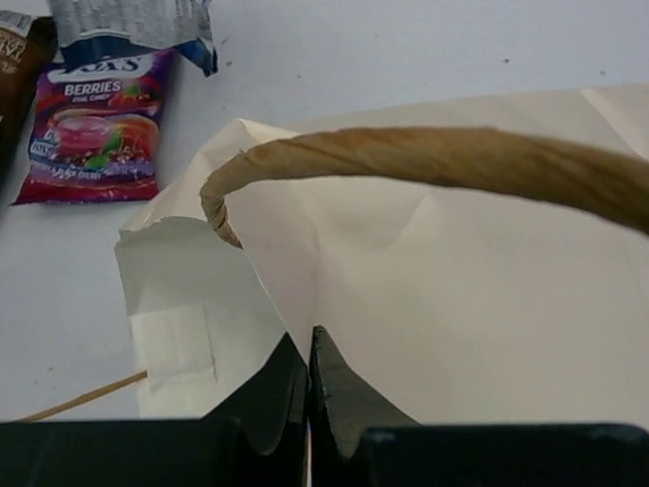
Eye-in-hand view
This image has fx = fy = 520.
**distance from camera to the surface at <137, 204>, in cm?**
45.7 centimetres from the camera.

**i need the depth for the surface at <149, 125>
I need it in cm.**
Approximately 45.1 centimetres.

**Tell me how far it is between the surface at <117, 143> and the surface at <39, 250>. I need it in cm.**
Close to 12.2 centimetres.

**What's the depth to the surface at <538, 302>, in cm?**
Close to 37.2 centimetres.

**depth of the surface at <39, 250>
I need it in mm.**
About 460 millimetres.

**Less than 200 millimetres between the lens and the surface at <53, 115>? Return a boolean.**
False

